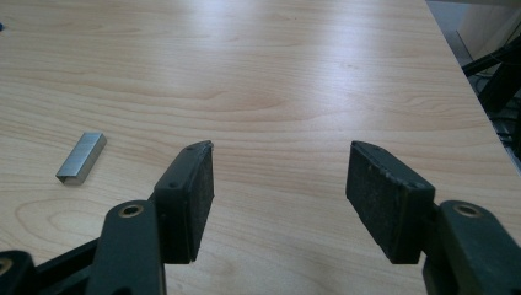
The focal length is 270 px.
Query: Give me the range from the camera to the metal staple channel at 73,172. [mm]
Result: ~155 millimeters.
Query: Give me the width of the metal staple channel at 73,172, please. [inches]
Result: ~0.6 inches.
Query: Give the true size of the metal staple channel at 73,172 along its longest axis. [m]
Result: ~0.037 meters.
